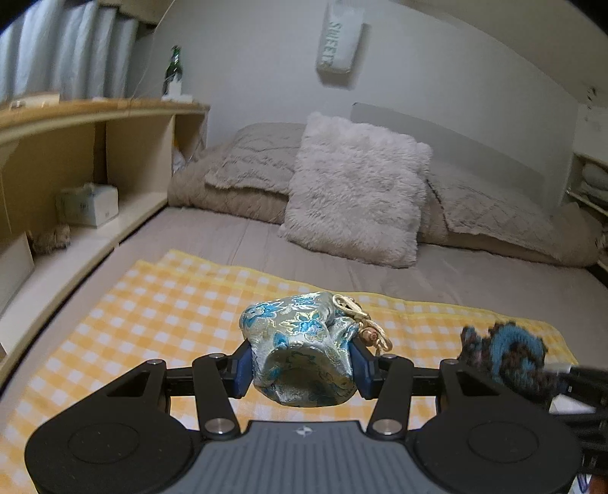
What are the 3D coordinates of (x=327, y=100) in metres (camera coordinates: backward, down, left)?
(-0.945, -0.689, -0.095)

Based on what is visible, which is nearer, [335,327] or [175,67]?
[335,327]

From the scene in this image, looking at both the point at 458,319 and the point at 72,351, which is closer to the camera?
the point at 72,351

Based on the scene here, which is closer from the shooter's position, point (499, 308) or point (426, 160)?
point (499, 308)

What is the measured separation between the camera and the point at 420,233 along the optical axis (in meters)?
0.814

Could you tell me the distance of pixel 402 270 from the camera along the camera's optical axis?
677 mm

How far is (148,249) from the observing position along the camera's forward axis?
528mm

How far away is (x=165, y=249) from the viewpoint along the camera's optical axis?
544 mm

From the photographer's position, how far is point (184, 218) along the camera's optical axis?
0.703 m

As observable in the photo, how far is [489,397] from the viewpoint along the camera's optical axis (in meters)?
0.064

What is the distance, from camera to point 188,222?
68.1 cm

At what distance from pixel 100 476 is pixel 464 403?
0.296ft

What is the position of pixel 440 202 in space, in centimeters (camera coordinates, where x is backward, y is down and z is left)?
(-86.4, -25.8, -46.8)

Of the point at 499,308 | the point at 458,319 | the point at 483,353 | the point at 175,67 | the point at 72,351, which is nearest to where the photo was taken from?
the point at 483,353

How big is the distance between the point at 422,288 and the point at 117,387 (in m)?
0.632

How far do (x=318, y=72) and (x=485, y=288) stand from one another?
3.127ft

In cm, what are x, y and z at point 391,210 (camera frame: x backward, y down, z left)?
(-64.9, -16.2, -21.3)

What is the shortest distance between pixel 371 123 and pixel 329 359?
3.679 ft

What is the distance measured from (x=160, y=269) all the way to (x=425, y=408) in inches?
19.50

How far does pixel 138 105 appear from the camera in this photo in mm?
447

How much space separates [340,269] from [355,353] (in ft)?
1.700

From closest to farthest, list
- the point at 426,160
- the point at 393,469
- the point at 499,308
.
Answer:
the point at 393,469 → the point at 499,308 → the point at 426,160

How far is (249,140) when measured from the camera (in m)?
0.784
